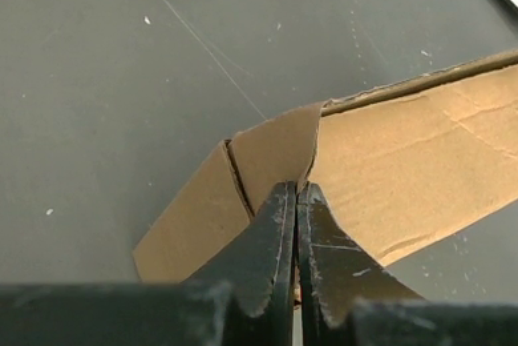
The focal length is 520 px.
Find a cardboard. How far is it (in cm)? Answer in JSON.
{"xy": [412, 159], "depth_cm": 20.8}
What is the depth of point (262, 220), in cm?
11.4
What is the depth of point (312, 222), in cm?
11.1
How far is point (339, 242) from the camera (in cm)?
9.9
